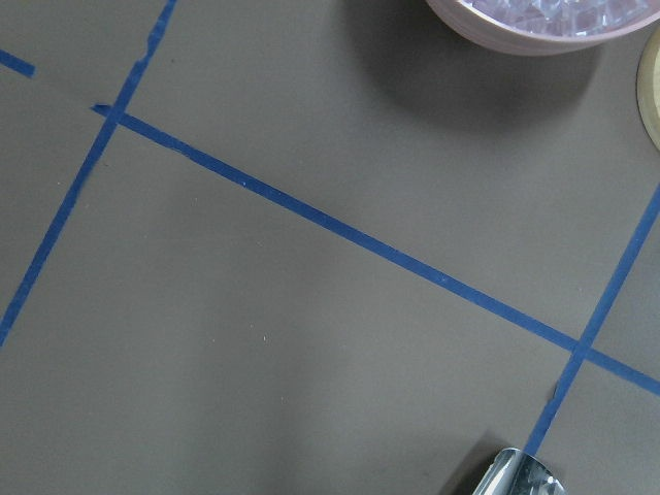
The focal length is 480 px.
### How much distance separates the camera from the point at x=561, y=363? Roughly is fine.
roughly 365 mm

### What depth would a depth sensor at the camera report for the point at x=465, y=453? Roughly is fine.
roughly 364 mm

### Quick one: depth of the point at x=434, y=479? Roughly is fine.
roughly 364 mm

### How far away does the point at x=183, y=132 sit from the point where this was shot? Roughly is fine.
roughly 365 mm

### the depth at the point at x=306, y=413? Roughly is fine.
roughly 364 mm

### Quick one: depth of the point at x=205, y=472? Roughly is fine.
roughly 363 mm

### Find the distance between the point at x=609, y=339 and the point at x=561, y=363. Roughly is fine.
roughly 42 mm

